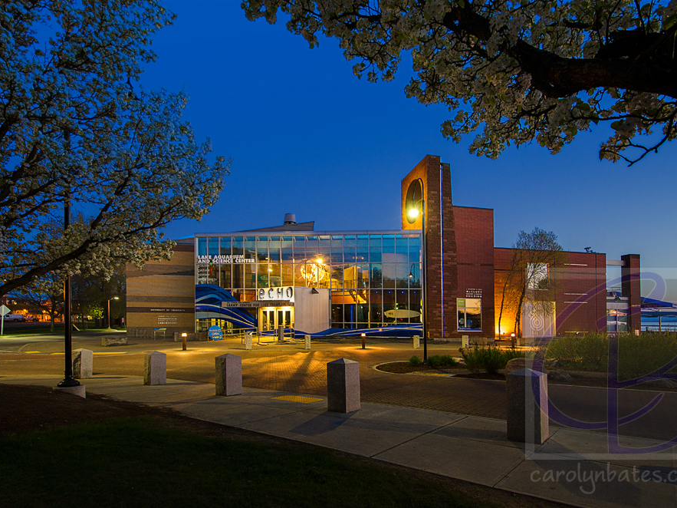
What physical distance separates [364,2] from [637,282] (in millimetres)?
51391

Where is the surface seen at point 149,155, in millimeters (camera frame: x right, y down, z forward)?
(-4002, -2093, 9320)

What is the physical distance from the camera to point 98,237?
8680 mm

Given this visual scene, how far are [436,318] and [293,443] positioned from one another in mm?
29852

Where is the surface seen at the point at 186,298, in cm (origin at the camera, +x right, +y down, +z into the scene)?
(-1424, 423, 4109)

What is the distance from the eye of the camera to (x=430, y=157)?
116ft

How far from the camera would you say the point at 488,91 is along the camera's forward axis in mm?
4236

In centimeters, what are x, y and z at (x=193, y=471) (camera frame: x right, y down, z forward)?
(-163, 245, 492)

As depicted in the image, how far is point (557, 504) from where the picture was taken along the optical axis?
171 inches

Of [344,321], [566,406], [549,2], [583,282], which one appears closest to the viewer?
[549,2]

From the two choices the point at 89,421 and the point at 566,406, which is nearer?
the point at 89,421

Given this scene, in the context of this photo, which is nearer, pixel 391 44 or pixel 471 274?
pixel 391 44

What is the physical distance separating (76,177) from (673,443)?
1083 centimetres

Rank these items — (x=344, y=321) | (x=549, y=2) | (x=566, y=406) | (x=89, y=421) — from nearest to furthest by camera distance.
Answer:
(x=549, y=2) → (x=89, y=421) → (x=566, y=406) → (x=344, y=321)

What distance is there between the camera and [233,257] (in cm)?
3775

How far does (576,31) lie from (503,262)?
3865 centimetres

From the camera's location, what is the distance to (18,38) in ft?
24.9

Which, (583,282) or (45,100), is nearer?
(45,100)

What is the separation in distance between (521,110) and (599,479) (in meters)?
4.29

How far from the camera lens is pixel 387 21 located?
4.37 metres

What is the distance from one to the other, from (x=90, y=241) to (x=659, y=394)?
42.1ft

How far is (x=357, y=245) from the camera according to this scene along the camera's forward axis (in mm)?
37120

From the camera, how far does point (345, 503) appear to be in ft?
13.5
